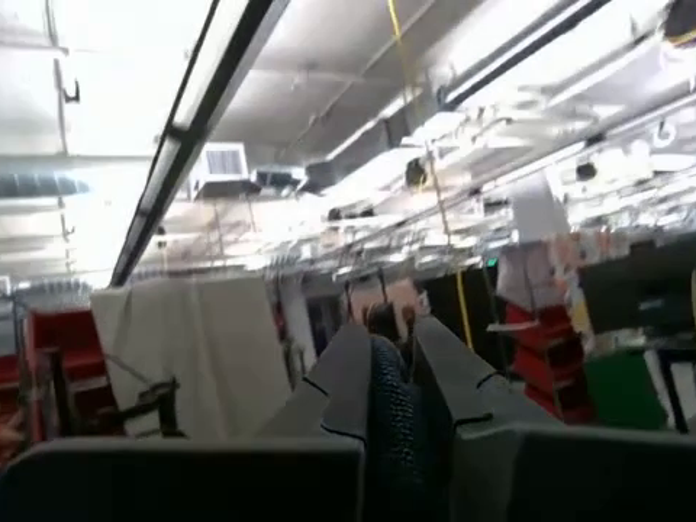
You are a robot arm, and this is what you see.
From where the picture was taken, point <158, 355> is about 2.02 m away.
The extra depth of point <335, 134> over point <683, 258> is 1.65 m.
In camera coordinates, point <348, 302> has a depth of 5.20 m.
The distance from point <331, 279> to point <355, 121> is 1.91 m.
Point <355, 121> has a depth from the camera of 3.86 m.
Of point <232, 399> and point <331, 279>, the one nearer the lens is point <232, 399>.
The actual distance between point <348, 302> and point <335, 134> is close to 1.95 m.
